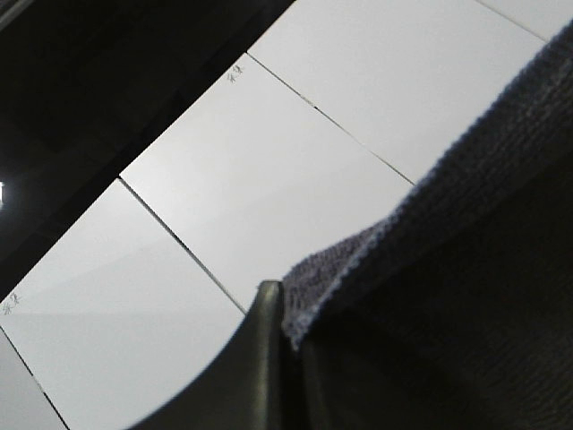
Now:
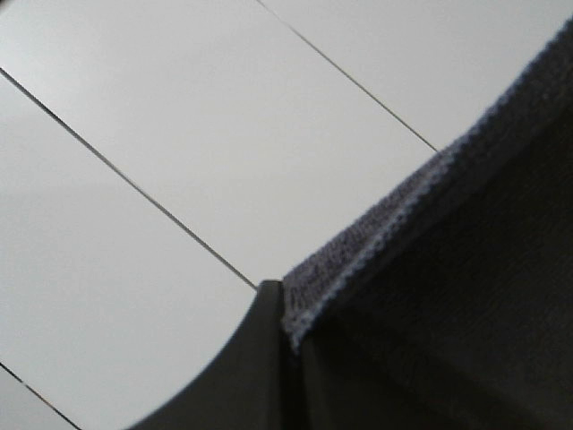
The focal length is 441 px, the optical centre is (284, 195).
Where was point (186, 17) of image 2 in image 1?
[290, 156]
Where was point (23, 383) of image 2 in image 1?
out of view
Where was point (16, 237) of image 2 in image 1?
[129, 348]
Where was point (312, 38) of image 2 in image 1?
[402, 172]
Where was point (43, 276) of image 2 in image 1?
[147, 388]
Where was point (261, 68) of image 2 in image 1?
[355, 199]
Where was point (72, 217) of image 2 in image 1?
[178, 331]
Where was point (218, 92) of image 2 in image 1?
[315, 220]
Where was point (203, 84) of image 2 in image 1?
[302, 213]
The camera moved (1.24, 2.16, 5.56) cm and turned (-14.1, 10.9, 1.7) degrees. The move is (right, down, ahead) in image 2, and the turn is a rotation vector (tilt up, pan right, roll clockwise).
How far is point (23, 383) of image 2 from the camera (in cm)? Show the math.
Match in image 1: out of view, so can't triangulate
Depth by eye ~ 74.4 cm
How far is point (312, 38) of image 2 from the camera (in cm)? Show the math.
Match in image 1: (402, 172)
Lens distortion: small
Without the rotation = (402, 172) rotated by (14.1, -10.9, -1.7) degrees = (316, 59)
Shift in y = 59 - 38 = 21 px
Pixels from centre = 59 - 195 = -136 px
Depth = (focal length * move down - pixels from centre * move ahead) / shift = (441 * 2.16 - (-136) * 5.56) / 21 = (952.56 - (-756.16)) / 21 = 1708.72 / 21 = 81.4 cm
